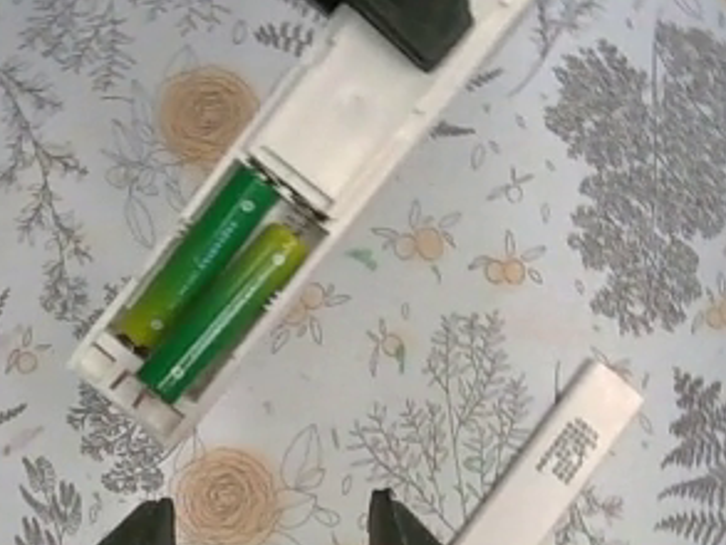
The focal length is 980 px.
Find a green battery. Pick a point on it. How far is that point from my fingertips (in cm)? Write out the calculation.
Where the fingertips would meet: pixel (271, 520), depth ≈ 14.9 cm
Green battery: pixel (221, 315), depth ≈ 20.0 cm
Forward = object depth − fingertip depth = 20.0 − 14.9 = 5.1 cm
Right of the fingertips ≈ -1.1 cm
Down from the fingertips ≈ -3.5 cm
Total distance = √(forward² + right² + down²) = √(5.1² + (-1.1)² + (-3.5)²) = 6.3 cm
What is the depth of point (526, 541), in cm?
38.4
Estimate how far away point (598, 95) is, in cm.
39.7
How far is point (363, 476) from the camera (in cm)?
37.9
